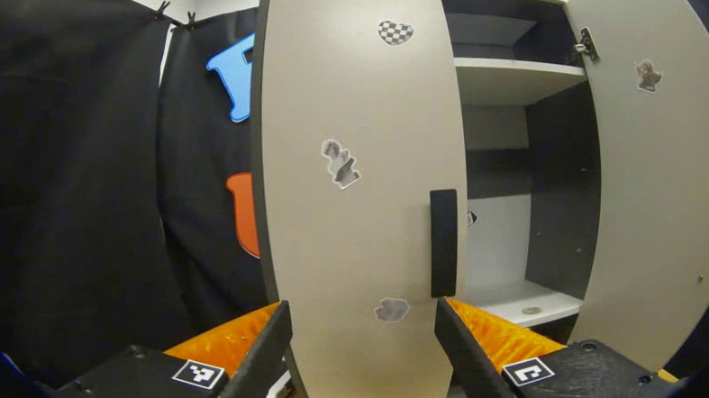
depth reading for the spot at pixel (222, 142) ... 799 mm
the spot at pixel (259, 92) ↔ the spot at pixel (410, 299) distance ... 360 mm
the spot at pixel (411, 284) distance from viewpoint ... 346 mm
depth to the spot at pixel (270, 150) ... 341 mm
